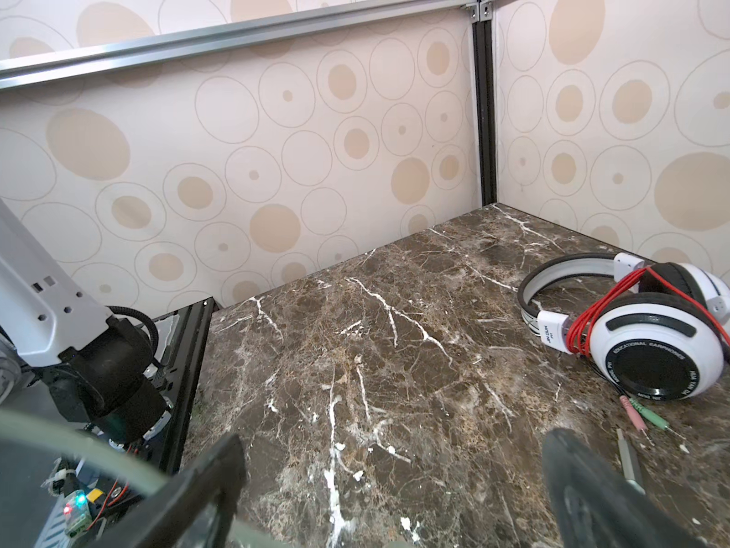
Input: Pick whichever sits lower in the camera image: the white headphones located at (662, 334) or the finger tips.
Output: The finger tips.
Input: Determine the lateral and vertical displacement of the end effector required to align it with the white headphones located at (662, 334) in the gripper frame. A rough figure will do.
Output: Right: 0.23 m, down: 0.08 m.
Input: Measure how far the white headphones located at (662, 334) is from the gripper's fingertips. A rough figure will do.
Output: 0.29 m.
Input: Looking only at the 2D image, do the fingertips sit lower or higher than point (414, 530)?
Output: Higher.
